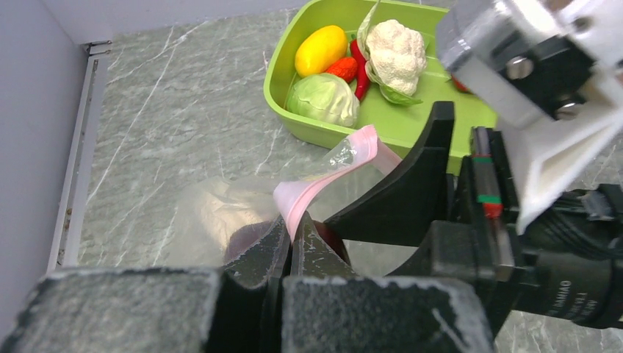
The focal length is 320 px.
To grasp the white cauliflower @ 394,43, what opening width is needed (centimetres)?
9.6 cm.

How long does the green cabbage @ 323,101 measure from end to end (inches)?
3.6 in.

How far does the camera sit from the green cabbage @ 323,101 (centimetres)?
39.6 cm.

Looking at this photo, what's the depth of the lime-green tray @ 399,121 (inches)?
19.2 in.

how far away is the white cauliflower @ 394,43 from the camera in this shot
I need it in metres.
0.437 m.

